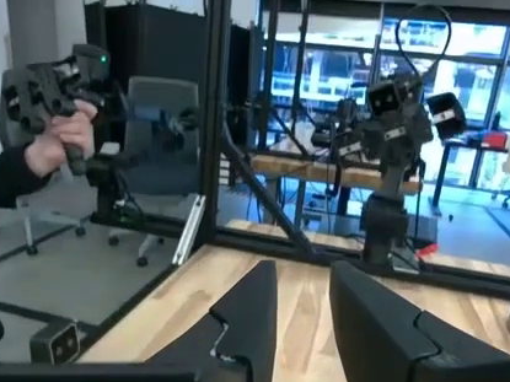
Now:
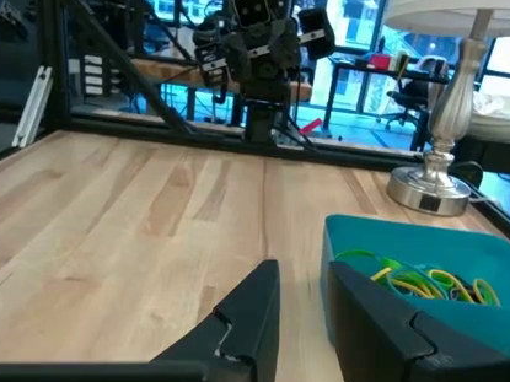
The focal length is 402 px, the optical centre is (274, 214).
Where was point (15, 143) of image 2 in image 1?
[175, 260]
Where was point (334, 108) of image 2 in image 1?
[445, 182]
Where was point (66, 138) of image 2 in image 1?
[212, 253]
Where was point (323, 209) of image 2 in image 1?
hidden
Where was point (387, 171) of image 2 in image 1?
[507, 300]
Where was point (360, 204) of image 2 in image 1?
hidden
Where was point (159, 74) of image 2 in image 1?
[278, 169]
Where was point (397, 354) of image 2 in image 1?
on the gripper
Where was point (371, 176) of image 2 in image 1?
[489, 304]
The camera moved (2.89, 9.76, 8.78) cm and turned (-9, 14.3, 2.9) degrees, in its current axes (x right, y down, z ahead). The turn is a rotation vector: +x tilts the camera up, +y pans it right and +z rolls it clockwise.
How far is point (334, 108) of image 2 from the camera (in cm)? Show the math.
Match in image 1: (445, 182)
Lens distortion: small
With the camera's turn undone = (445, 182) rotated by (9, -14.3, -2.9) degrees = (335, 116)
Shift in y = 116 - 108 = 8 px, too small to triangulate
Depth ≈ 474.5 cm
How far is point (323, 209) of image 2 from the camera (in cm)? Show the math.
Match in image 1: hidden, so can't triangulate
Depth ≈ 56.6 cm
